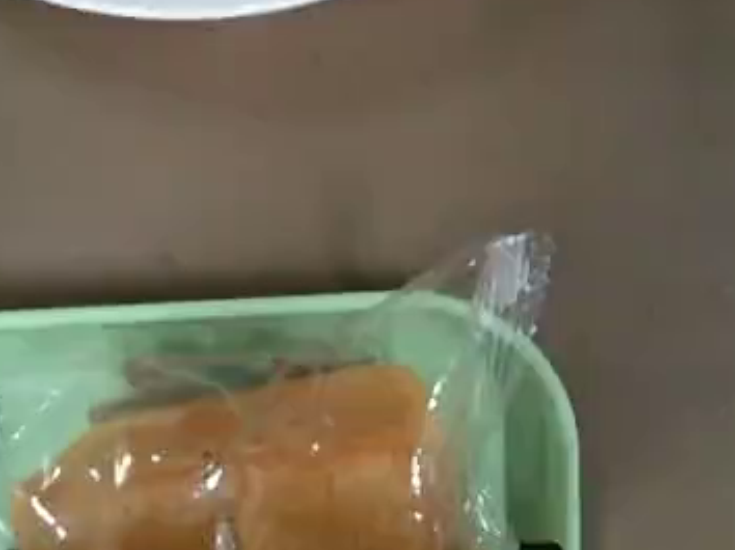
From where the picture was taken, pixel [601, 148] is about 0.172 metres away.
Pixel [312, 270] lies at a distance from pixel [146, 160] of about 0.042 metres.
The straight-line distance between pixel [518, 459] and pixel [223, 243] is 0.078 metres.
The distance from the camera to pixel [518, 459] is 0.174 metres.
Pixel [312, 270] lies at roughly 0.173 metres from the camera.
In camera coordinates, pixel [223, 243] has a depth of 0.171 metres.
